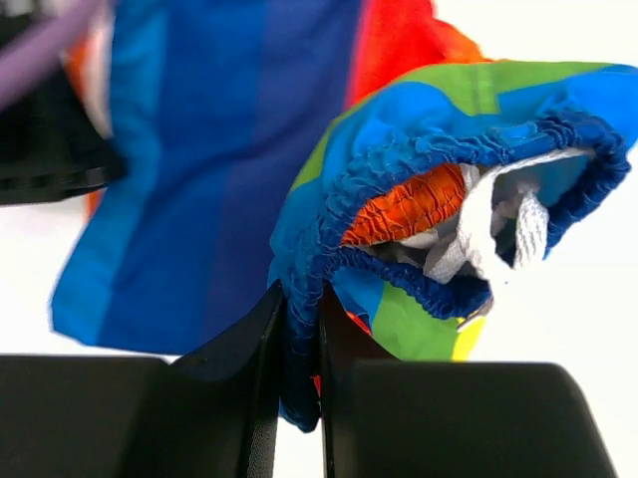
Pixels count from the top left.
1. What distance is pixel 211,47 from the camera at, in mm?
244 mm
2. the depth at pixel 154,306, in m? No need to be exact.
0.28 m
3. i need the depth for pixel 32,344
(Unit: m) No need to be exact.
0.32 m
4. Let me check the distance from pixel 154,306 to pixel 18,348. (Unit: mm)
142 mm
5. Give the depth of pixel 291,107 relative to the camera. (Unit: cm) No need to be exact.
25 cm
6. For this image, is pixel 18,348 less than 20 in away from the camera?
yep
